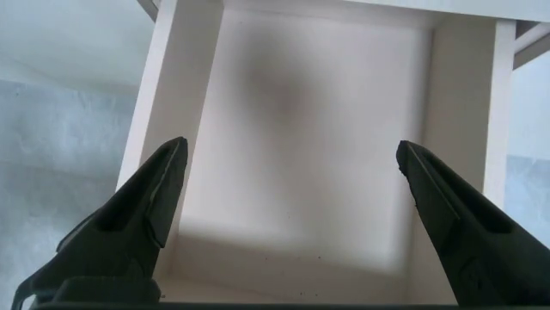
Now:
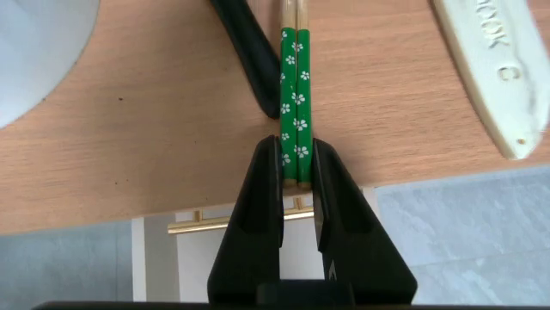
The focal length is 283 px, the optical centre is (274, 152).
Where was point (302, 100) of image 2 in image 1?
out of view
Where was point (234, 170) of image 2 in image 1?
out of view
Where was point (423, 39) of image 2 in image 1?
out of view
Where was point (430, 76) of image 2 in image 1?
out of view
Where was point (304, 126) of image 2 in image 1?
out of view
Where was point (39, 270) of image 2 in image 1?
[63, 122]
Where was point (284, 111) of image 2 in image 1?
out of view
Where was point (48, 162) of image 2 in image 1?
out of view
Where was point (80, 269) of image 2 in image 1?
[100, 131]
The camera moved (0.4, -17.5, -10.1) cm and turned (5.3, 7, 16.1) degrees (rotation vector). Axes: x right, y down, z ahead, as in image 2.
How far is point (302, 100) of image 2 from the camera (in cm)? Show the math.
Match in image 1: out of view, so can't triangulate
Depth by eye ≈ 12.2 cm
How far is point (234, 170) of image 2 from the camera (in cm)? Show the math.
Match in image 1: out of view, so can't triangulate
Depth by eye ≈ 12.7 cm
